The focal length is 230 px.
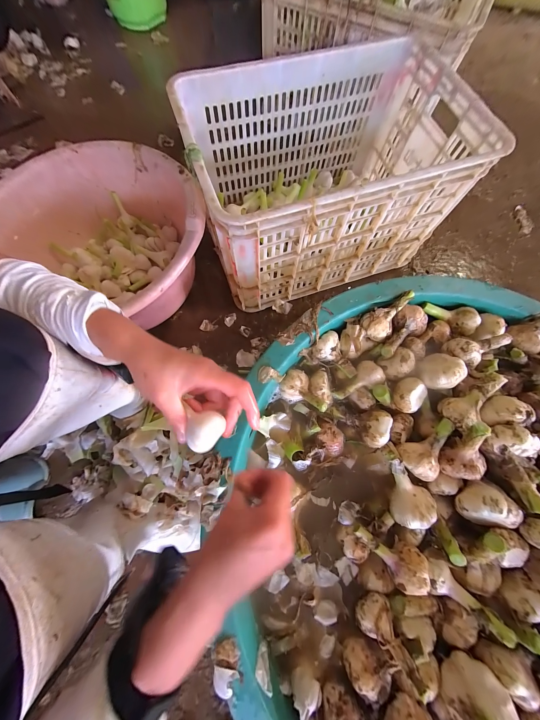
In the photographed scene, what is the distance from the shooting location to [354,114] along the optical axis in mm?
581

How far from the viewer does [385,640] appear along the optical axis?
28.6 centimetres

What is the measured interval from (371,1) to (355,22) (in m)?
0.040

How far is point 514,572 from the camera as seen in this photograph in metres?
0.312

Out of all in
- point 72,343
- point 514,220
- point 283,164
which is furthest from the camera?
point 514,220

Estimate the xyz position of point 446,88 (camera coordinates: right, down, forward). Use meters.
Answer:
(0.349, -0.537, 0.458)

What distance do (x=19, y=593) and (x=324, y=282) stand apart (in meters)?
0.676

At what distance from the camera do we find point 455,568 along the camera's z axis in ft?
1.063

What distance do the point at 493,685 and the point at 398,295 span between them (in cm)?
49.8

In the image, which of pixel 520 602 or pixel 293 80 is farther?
pixel 293 80

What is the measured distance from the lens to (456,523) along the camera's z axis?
0.347m

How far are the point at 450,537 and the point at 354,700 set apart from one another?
0.226m

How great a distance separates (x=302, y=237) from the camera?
0.414 m

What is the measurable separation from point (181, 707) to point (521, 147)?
1.844 meters

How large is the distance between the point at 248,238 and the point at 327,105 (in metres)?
0.463

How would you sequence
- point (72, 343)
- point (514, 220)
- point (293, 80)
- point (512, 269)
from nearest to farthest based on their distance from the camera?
point (72, 343), point (293, 80), point (512, 269), point (514, 220)

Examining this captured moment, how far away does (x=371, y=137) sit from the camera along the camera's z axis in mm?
638

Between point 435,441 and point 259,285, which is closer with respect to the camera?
point 435,441

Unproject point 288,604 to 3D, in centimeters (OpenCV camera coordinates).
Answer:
(2.5, 33.3, 31.5)

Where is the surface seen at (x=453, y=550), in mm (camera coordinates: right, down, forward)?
(235, 244, 296)

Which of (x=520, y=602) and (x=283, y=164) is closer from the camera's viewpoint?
(x=520, y=602)

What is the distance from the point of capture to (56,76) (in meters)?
0.956

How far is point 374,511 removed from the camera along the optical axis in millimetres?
349
